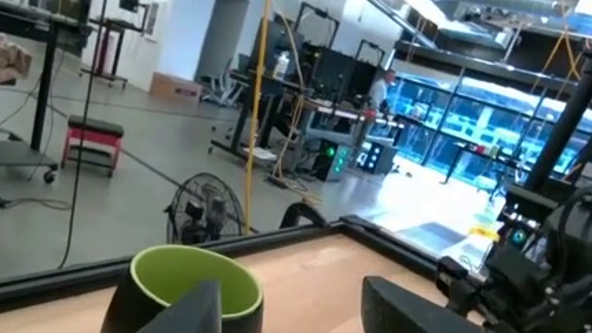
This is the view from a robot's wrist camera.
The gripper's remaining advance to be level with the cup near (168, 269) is 17.7 centimeters.
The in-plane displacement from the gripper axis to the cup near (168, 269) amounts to 6.5 centimeters left and 8.4 centimeters down.
